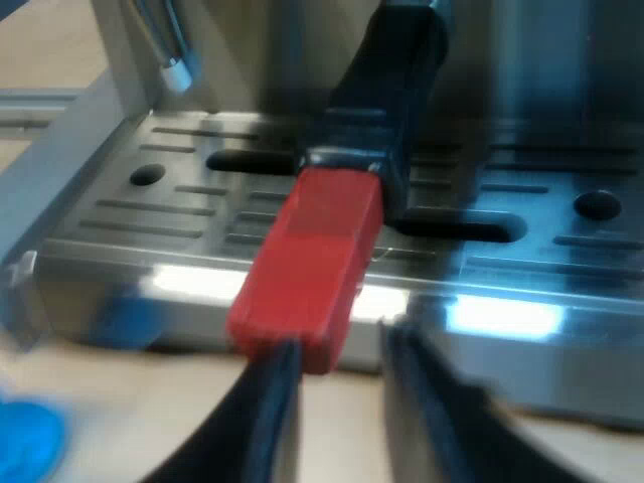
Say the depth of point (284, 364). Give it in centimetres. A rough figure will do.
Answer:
11 cm
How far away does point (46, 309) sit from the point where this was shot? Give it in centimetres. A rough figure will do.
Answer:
29 cm
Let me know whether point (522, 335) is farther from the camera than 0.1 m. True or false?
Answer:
true
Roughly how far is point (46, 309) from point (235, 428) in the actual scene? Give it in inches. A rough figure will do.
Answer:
9 in
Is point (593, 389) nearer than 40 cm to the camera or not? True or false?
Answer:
true
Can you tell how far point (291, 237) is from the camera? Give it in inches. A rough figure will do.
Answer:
6 in
